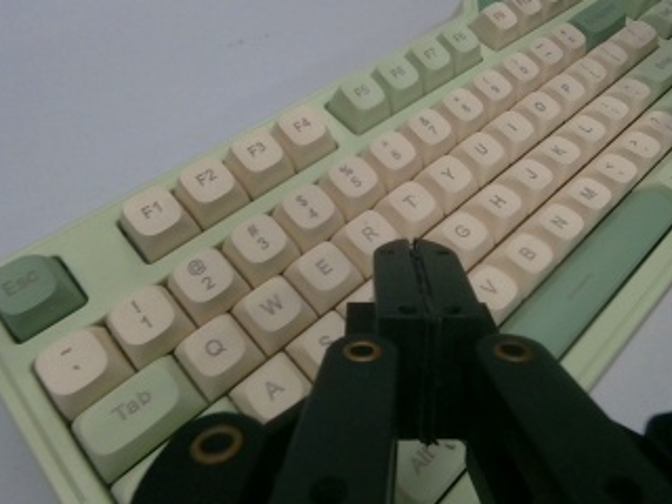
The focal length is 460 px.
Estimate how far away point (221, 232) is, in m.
0.143
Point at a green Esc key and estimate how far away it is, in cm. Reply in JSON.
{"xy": [34, 292], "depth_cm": 11.9}
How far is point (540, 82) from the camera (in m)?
0.194
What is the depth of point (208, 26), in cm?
25.1
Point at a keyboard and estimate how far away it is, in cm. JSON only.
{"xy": [544, 141], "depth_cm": 17.6}
